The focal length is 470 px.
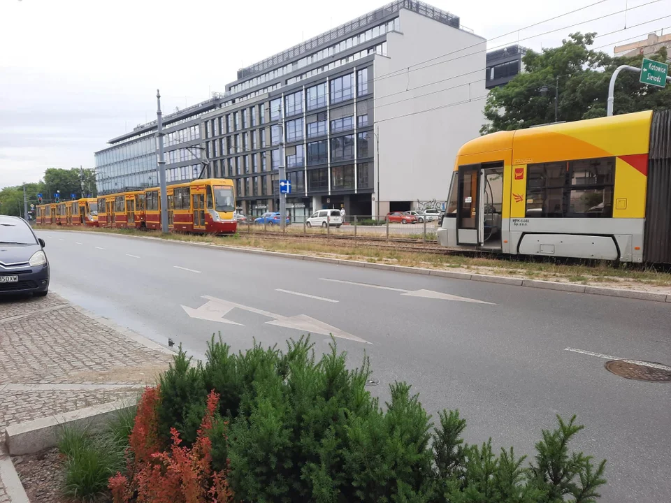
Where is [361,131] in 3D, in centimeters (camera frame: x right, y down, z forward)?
(304, -1430, 5650)

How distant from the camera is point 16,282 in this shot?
9078mm

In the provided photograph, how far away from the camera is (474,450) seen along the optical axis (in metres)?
2.16

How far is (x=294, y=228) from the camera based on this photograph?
3591 centimetres

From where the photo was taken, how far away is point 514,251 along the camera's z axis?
42.7 feet

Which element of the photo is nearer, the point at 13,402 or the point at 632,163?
the point at 13,402

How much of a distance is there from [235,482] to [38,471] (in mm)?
1691

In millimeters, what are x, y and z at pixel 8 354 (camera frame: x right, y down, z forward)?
(-3958, 1246, 5723)

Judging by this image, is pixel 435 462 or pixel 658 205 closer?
pixel 435 462

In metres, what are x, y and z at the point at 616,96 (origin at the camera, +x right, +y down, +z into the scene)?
(15.96, -8.78, 26.86)

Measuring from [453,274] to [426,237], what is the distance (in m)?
10.4

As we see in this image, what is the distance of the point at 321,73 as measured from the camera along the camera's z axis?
61188 millimetres

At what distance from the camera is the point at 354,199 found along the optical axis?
59.8 m

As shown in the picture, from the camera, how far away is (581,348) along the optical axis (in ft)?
19.2

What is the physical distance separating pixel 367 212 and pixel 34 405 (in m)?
56.3

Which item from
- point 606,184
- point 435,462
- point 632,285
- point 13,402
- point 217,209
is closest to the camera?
point 435,462

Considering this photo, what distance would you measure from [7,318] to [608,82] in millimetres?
30640

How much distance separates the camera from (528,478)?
6.61 ft

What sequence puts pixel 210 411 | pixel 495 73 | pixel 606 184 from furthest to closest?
pixel 495 73
pixel 606 184
pixel 210 411

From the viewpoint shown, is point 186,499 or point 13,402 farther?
point 13,402

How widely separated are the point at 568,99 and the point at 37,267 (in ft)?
97.7

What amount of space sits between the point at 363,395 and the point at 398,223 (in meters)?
29.2

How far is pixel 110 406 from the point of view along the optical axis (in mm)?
3719
